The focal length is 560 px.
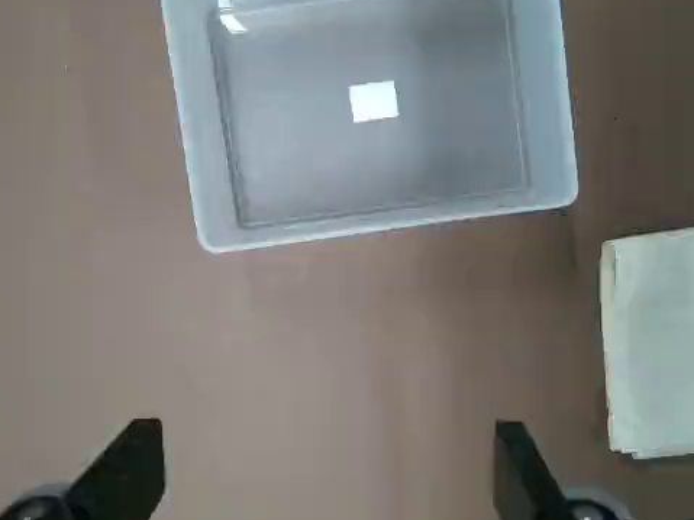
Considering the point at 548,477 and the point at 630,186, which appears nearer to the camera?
the point at 548,477

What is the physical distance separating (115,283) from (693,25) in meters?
0.640

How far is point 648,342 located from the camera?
22.26 inches

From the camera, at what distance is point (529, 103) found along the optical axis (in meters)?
0.536

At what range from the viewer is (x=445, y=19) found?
0.550 metres

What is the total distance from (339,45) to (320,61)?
0.080 ft

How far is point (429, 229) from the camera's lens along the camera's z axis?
572 millimetres

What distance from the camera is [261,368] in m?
0.593

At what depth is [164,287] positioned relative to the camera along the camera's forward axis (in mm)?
587

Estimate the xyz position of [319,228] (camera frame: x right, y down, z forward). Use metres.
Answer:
(-0.025, -0.030, 0.520)

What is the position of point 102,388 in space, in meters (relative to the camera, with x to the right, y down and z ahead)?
(-0.259, 0.136, 0.601)

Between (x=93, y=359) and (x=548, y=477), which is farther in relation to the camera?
(x=93, y=359)

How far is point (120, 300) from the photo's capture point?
59.1 cm

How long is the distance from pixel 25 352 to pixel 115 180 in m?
0.208

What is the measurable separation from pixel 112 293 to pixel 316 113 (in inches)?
11.09

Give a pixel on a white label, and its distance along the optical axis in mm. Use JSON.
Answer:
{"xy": [373, 103], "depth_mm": 562}

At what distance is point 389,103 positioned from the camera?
0.561 metres

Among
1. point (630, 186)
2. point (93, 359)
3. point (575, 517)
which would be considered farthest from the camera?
point (93, 359)
